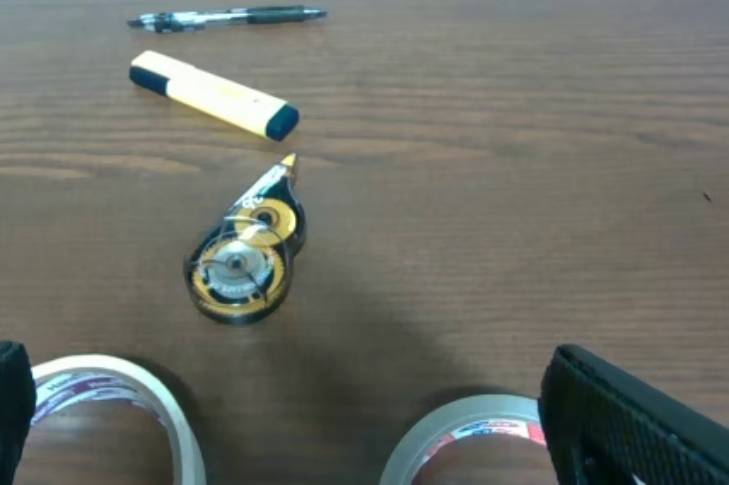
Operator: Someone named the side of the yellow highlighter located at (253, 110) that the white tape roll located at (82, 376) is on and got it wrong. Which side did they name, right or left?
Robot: right
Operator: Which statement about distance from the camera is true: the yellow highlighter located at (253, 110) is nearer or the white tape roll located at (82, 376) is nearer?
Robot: the white tape roll is nearer
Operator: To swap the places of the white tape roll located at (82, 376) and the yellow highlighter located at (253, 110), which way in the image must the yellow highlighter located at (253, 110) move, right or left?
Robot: left
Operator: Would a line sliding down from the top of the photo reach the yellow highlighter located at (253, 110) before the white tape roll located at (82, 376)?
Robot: yes
